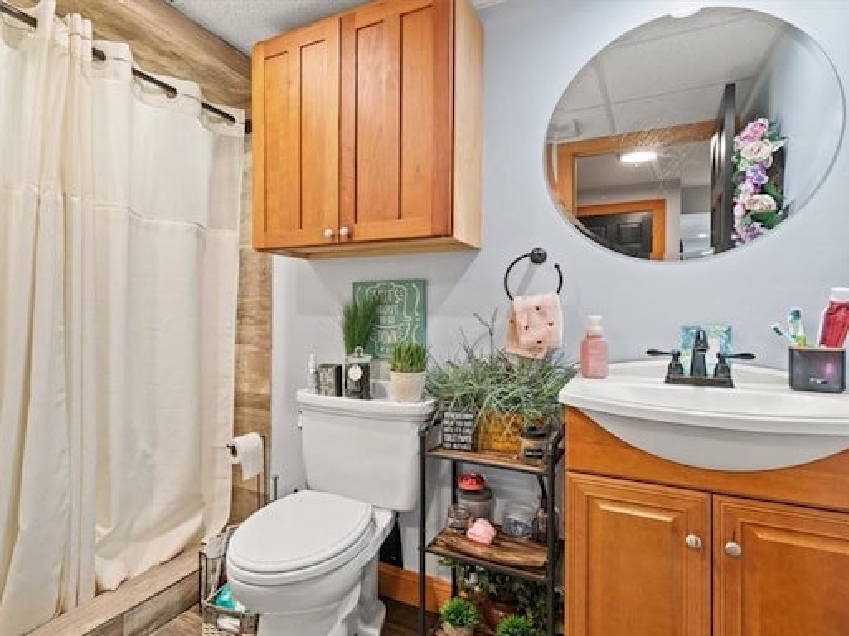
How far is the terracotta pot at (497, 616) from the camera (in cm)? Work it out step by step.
Opposite edges: (482, 612), (518, 612)
True size ≈ 11.7 cm
Size in the image = 518 - 482 = 36 px
Focal length ≈ 490 px
Depth = focal length * true size / size in the image = 490 * 11.7 / 36 = 159.2 cm
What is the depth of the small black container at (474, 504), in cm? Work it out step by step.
Opposite edges: (457, 504), (494, 504)
True size ≈ 12.8 cm
Size in the image = 494 - 457 = 37 px
Depth = focal length * true size / size in the image = 490 * 12.8 / 37 = 169.5 cm
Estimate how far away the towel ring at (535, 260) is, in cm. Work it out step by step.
Opposite edges: (503, 274), (563, 274)
True size ≈ 20.4 cm
Size in the image = 563 - 503 = 60 px
Depth = focal length * true size / size in the image = 490 * 20.4 / 60 = 166.6 cm
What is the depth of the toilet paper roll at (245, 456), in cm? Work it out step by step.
Opposite edges: (247, 433), (247, 480)
True size ≈ 19.9 cm
Size in the image = 480 - 433 = 47 px
Depth = focal length * true size / size in the image = 490 * 19.9 / 47 = 207.5 cm
